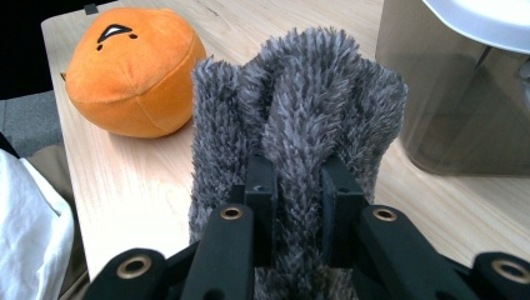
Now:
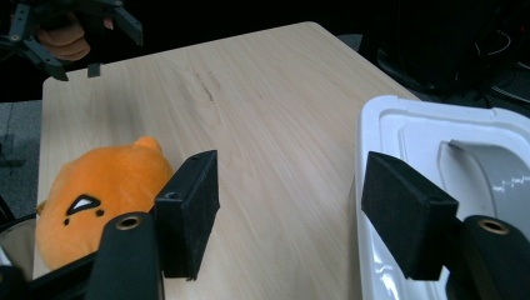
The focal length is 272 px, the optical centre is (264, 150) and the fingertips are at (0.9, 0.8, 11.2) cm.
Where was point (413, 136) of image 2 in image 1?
out of view
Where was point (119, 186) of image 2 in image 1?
[148, 21]
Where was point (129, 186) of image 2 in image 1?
[158, 23]
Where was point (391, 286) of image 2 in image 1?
out of view
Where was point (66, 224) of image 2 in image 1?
[100, 49]
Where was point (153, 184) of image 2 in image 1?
[181, 26]
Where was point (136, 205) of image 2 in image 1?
[168, 35]
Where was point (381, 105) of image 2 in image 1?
out of view
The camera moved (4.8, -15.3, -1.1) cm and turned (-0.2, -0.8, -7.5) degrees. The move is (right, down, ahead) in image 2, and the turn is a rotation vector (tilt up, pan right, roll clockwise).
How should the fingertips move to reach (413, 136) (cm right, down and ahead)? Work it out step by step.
Match in image 1: out of view, so can't triangulate
Estimated depth: about 23.9 cm
Right of the camera = (x - centre x) * depth / focal length = (413 - 264) * 23.9 / 272 = 13.1 cm
Down from the camera = (y - centre y) * depth / focal length = (136 - 150) * 23.9 / 272 = -1.2 cm
Offset = (right, down, depth) - fingertips = (13.1, -1.2, 23.9) - (0.9, 0.8, 11.2) = (12.2, -2.0, 12.7) cm
Would the fingertips close on that exact spot? no
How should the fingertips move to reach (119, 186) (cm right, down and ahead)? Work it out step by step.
Match in image 1: (148, 21)
Lens distortion: small
With the camera's turn undone = (148, 21) rotated by (0.2, 0.8, 7.5) degrees = (170, 7)
Parallax in y = 7 - 186 = -179 px
Pixels from centre = 7 - 150 = -143 px
Depth = (focal length * move down - pixels from centre * move ahead) / parallax = (272 * (-15.3) - (-143) * (-1.1)) / (-179) = (-4161.6 - 157.3) / (-179) = -4318.9 / (-179) = 24.1 cm
Right of the camera: about -13.0 cm
Down from the camera: about 3.2 cm
Offset = (right, down, depth) - fingertips = (-13.0, 3.2, 24.1) - (0.9, 0.8, 11.2) = (-13.9, 2.4, 12.9) cm
Would the fingertips close on that exact spot? no
